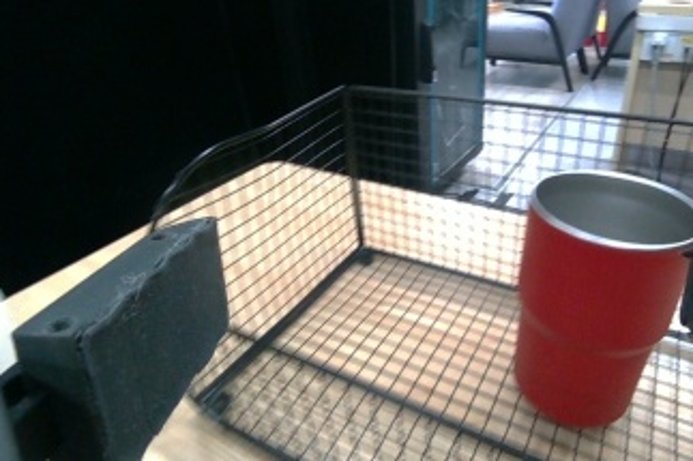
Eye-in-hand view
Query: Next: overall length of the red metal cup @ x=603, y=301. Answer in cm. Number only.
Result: 14.5
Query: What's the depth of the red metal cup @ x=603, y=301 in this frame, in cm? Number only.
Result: 21.2
